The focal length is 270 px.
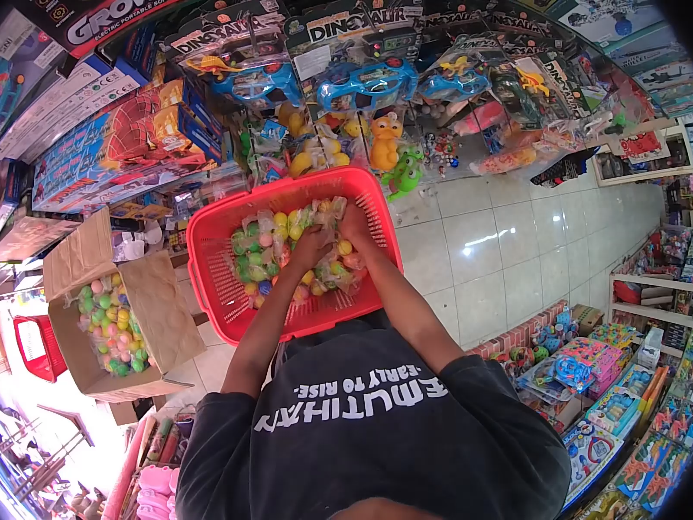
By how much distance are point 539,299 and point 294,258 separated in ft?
6.074

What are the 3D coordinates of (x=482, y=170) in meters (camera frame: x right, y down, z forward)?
(0.620, -0.403, 1.050)

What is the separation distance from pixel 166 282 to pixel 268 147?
422 millimetres

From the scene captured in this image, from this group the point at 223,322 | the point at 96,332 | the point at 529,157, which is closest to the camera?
the point at 223,322

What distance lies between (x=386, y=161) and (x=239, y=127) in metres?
0.440

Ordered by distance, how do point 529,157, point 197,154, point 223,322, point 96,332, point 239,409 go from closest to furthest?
point 239,409, point 197,154, point 223,322, point 96,332, point 529,157

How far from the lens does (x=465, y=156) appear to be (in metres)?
1.364

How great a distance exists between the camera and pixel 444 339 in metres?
0.339

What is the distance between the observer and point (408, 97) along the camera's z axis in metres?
0.376

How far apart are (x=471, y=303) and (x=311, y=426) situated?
1501 millimetres

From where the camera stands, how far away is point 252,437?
215mm

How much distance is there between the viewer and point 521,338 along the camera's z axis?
148.5cm

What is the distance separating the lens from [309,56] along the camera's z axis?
26.9cm

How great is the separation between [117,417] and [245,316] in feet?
4.209

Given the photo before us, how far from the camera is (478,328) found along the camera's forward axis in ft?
4.950

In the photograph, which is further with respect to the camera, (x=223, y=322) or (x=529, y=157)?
(x=529, y=157)

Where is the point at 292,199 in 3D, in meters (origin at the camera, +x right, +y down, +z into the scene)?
(-0.137, -0.155, 0.663)

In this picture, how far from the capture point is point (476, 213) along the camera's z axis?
1.495 meters

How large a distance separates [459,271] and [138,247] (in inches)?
70.68

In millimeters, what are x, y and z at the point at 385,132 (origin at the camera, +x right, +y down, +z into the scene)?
(129, -403, 777)

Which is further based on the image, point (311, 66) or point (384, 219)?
point (384, 219)

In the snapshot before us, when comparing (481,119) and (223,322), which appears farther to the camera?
(481,119)

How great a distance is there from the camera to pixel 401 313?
42.0 cm
